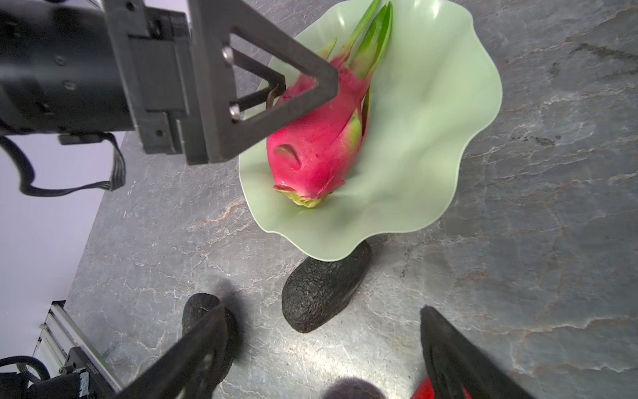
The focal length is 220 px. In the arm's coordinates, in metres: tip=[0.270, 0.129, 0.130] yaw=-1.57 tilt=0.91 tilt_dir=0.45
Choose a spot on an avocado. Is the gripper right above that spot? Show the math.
Avocado: at (324, 276)
Where the gripper would land: (386, 295)
Gap right in the image ≈ -0.036 m
Gap up in the image ≈ 0.015 m
Image right, in the arm's axes = (cos(yaw), sin(yaw)) = (cos(-1.57), sin(-1.57)) = (0.001, -1.000)
Image up, in the arm's axes = (-sin(yaw), cos(yaw)) = (1.000, 0.001)
Move = gap right × image right + gap up × image up = -0.036 × (0.001, -1.000) + 0.015 × (1.000, 0.001) = (0.015, 0.036) m
New position = tip + move = (0.270, 0.129) + (0.015, 0.036) = (0.285, 0.165) m
Distance to move = √(0.015² + 0.036²) = 0.039 m
Lined up (within 0.02 m)? 0.039 ≥ 0.02, so no
